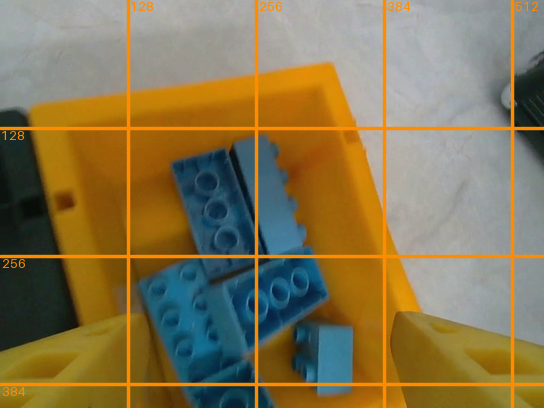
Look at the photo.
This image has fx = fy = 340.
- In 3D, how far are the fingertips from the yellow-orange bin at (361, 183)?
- About 7.8 centimetres from the yellow-orange bin at (361, 183).
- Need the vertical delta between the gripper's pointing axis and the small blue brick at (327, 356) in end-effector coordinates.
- Around 7.0 centimetres down, I think.
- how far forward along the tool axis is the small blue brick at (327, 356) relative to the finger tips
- Close to 4.9 centimetres.
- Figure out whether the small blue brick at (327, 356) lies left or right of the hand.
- right
